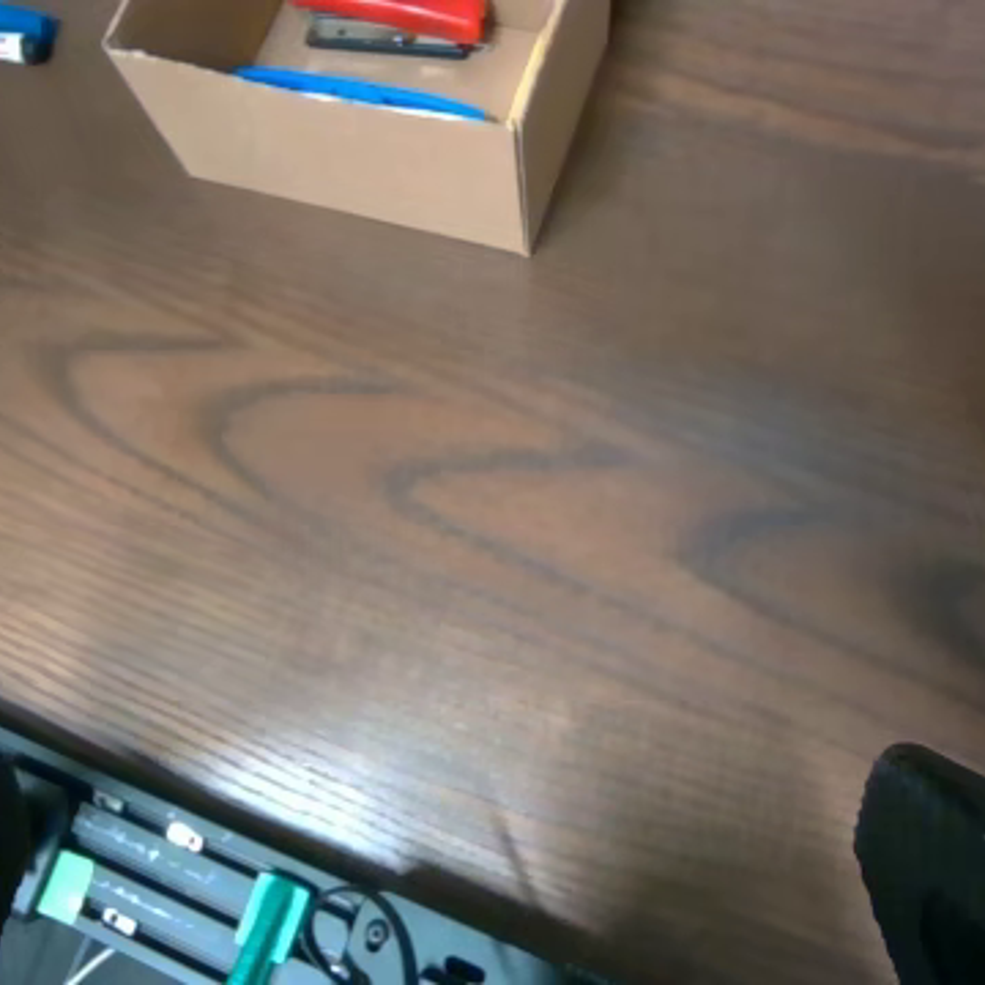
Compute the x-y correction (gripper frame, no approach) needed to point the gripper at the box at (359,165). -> 3.6 cm to the left and 3.7 cm up
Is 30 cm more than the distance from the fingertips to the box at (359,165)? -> no
